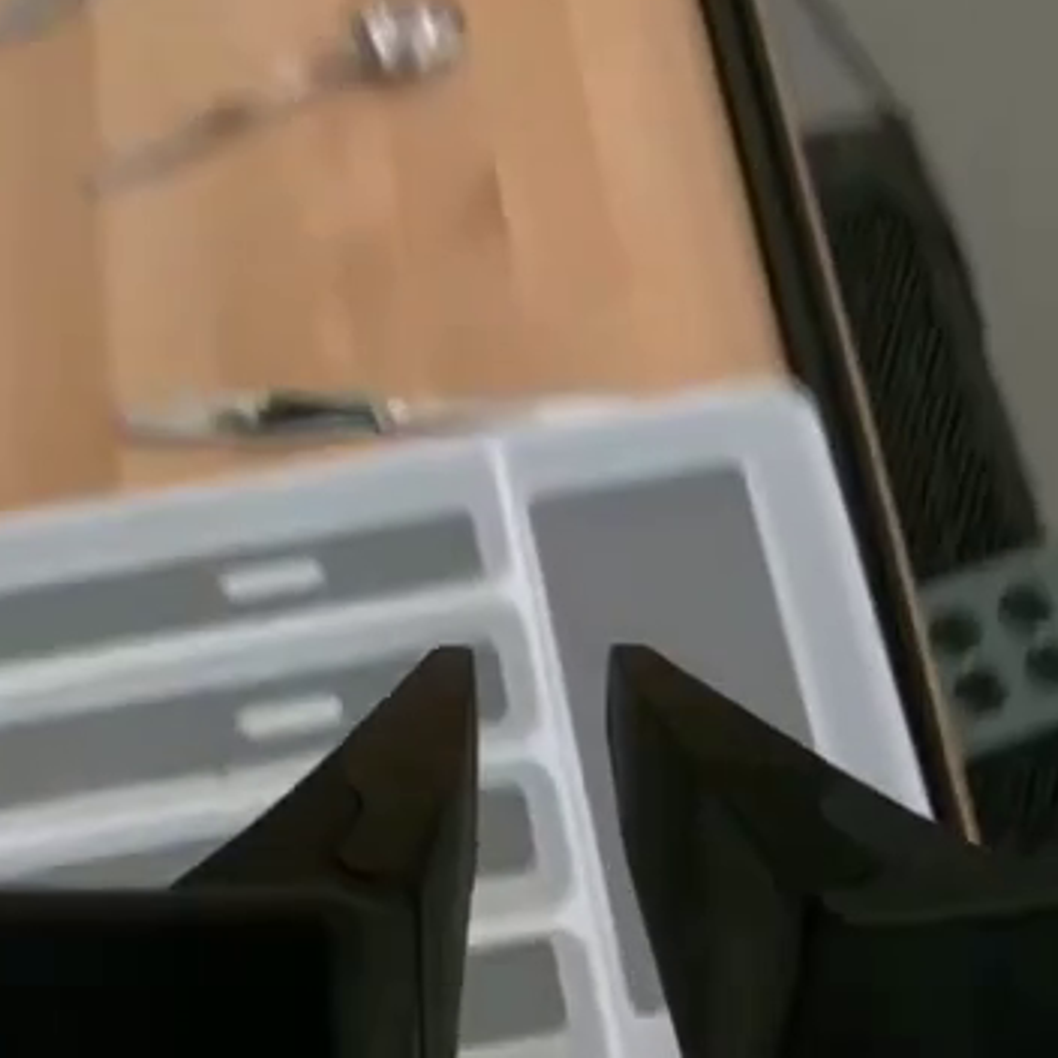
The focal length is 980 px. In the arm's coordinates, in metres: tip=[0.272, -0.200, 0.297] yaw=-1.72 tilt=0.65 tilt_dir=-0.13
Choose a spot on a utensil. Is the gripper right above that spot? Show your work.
Utensil: pixel (401, 46)
Going straight down, the gripper lands at: (475, 782)
Offset right in the image: about -0.033 m
Offset up in the image: about 0.342 m
Image right, in the arm's axes = (cos(yaw), sin(yaw)) = (cos(-1.72), sin(-1.72)) = (-0.149, -0.989)
Image up, in the arm's axes = (-sin(yaw), cos(yaw)) = (0.989, -0.149)
Move = offset right * image right + offset up * image up = -0.033 * (-0.149, -0.989) + 0.342 * (0.989, -0.149) = (0.343, -0.018) m
Target = tip + move = (0.272, -0.200) + (0.343, -0.018) = (0.615, -0.218) m
Distance to move = sqrt(0.343^2 + (-0.018)^2) = 0.343 m
Lined up (within 0.02 m)? 0.343 >= 0.02, so no
